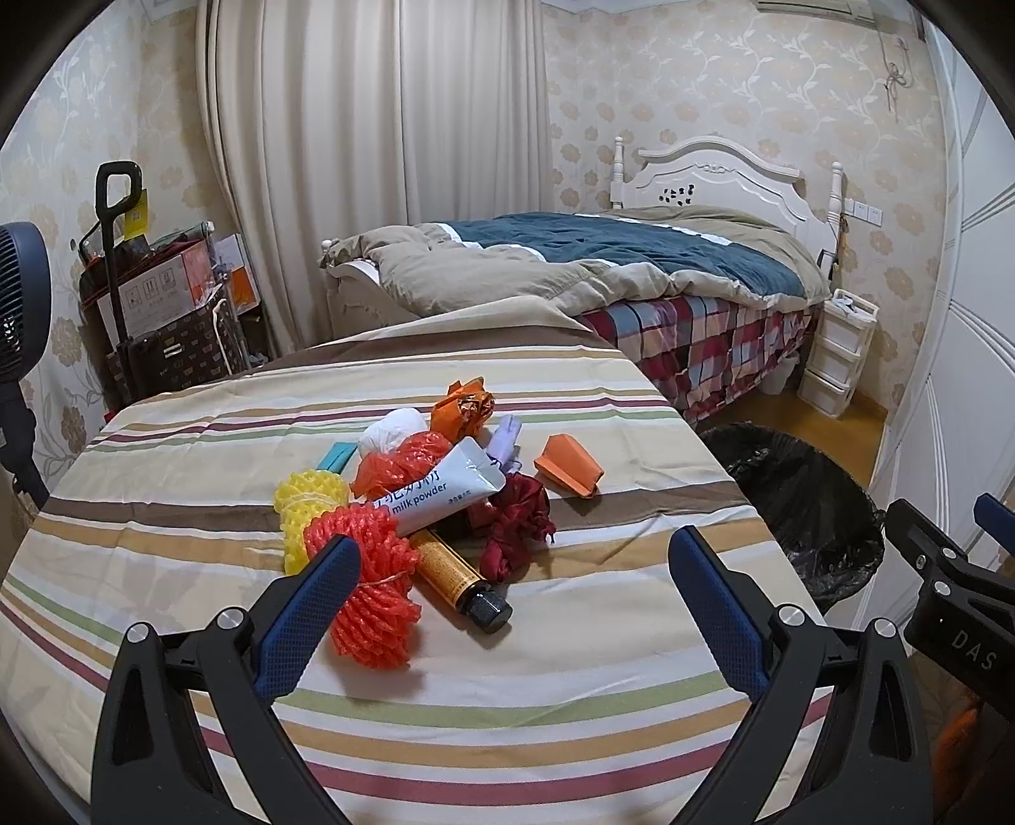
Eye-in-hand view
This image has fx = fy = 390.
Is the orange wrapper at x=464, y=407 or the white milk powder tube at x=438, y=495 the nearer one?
the white milk powder tube
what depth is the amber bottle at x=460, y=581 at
18.7 centimeters
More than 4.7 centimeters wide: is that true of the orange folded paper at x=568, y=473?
no
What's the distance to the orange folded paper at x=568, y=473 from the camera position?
26.9 centimeters
